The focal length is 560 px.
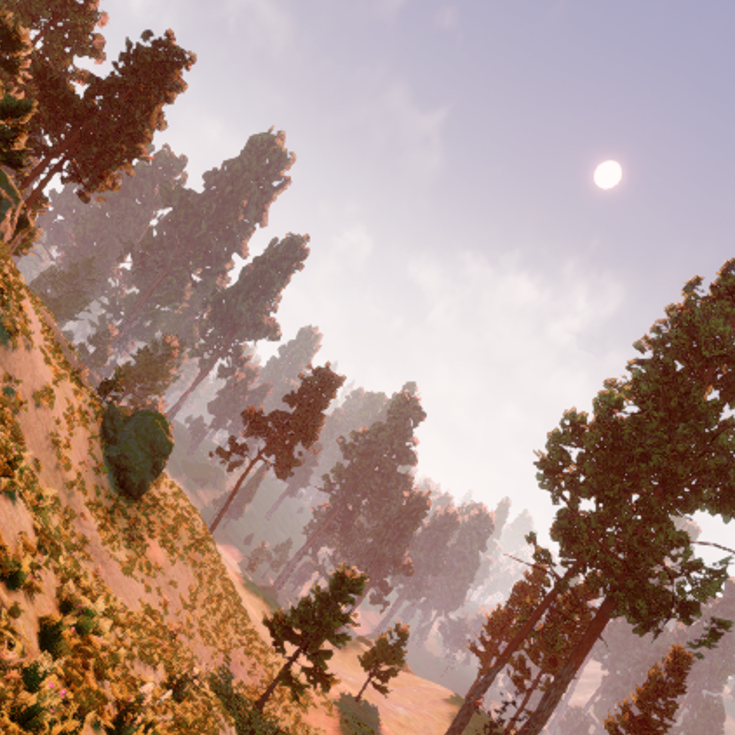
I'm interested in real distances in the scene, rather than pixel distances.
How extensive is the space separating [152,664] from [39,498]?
5.10 metres

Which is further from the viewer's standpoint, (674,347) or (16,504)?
(674,347)

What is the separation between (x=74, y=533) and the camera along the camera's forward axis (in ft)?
57.1

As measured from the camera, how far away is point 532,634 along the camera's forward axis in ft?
123

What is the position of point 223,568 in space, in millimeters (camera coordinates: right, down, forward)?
(-8856, 12517, 33123)

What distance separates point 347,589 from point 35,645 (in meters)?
24.1

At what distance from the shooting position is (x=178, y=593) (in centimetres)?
2505

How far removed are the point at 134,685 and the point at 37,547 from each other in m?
5.29

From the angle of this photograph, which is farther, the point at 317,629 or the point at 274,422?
the point at 274,422

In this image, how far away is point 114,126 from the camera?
44.4 metres

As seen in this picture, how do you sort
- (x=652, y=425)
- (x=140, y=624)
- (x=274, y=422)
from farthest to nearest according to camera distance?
1. (x=274, y=422)
2. (x=652, y=425)
3. (x=140, y=624)

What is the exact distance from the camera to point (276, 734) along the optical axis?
2637 cm

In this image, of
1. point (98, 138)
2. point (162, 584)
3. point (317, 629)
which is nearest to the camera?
point (162, 584)

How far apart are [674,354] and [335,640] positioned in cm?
2868

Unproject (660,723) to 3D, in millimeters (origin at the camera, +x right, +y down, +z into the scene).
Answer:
(23342, 28471, 42036)

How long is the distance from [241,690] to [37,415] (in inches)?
732

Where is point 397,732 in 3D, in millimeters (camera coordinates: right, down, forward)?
(2094, 25224, 36084)

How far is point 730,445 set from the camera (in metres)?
31.6

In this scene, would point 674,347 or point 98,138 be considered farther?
point 98,138

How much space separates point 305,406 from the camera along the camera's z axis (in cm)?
6175

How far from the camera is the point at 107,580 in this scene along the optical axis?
18.3 meters

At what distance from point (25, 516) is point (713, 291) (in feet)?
151

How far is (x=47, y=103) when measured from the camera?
136ft
